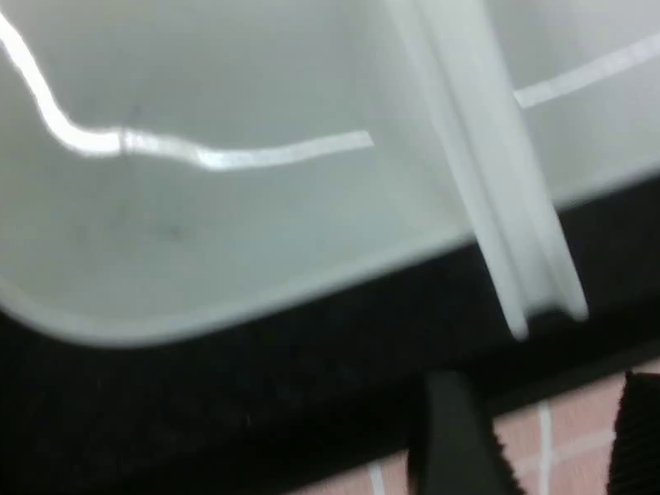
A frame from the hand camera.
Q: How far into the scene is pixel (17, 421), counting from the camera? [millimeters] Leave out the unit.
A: 158
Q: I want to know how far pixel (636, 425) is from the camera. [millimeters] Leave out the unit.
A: 112
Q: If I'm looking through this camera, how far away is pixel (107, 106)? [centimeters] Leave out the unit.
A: 13.3
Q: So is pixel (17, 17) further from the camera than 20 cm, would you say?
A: No
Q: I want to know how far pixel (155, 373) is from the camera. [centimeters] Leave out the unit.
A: 16.4
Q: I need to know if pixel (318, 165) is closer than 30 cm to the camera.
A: Yes
